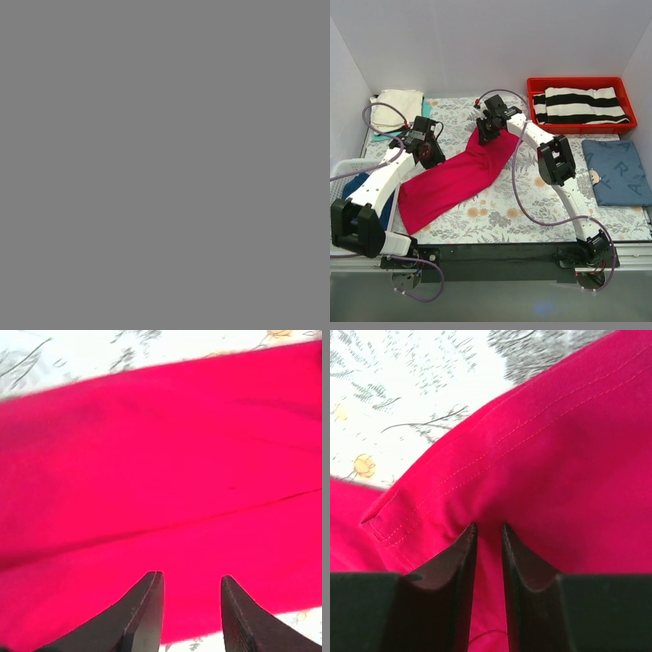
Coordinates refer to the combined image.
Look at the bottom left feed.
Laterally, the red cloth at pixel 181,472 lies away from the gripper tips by 7 millimeters left.
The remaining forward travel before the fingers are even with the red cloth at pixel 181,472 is 113 millimeters.
